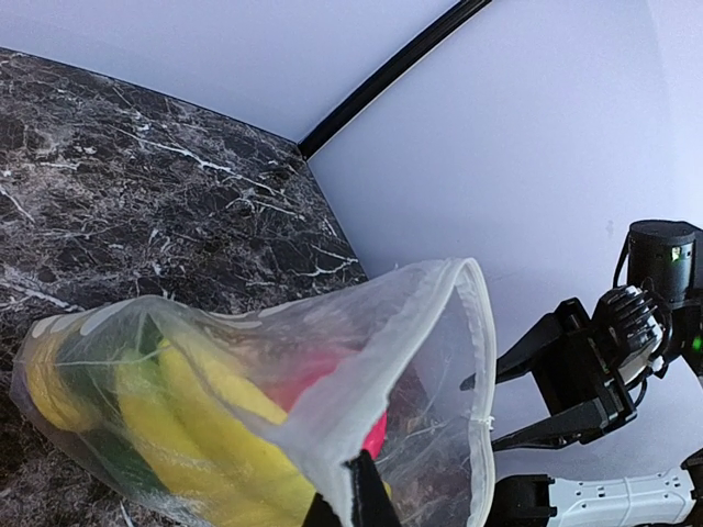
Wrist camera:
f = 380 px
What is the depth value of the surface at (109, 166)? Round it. roughly 35 centimeters
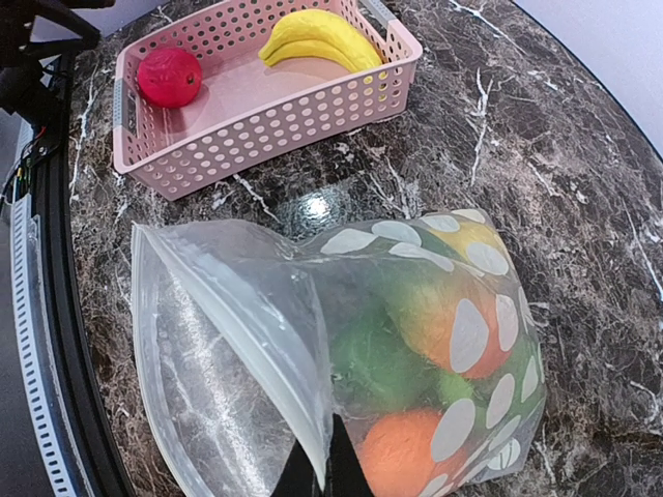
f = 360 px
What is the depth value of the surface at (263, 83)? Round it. roughly 39 centimeters
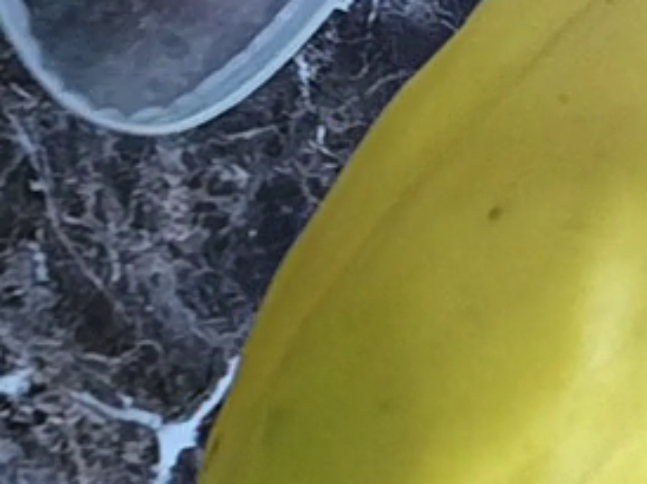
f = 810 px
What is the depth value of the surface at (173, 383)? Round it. roughly 31 centimeters
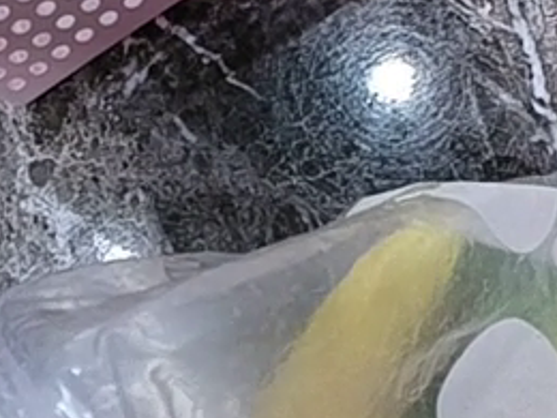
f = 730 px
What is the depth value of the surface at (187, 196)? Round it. roughly 32 centimeters
